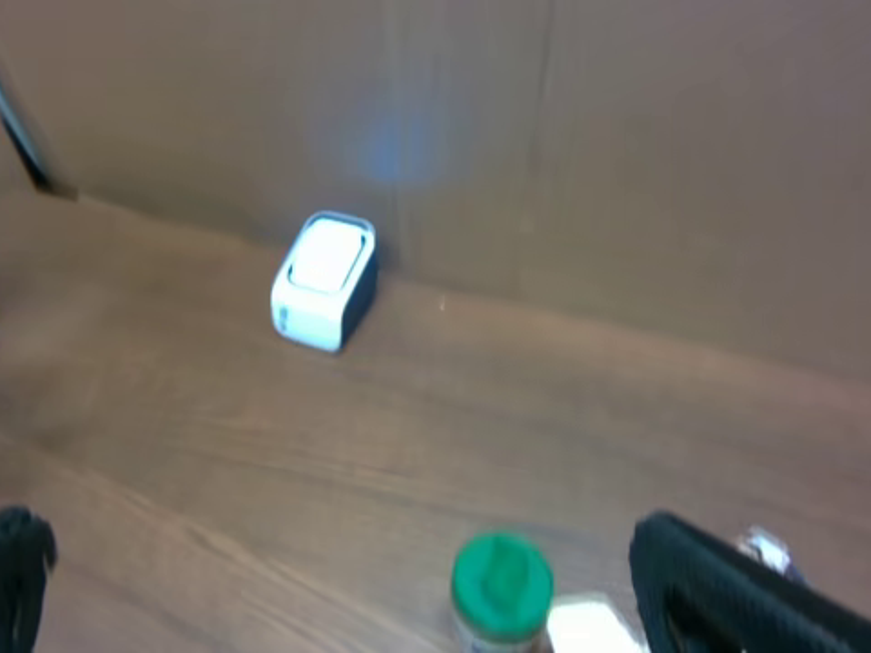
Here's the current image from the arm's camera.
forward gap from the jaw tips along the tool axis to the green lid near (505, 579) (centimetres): 21
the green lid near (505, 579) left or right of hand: right
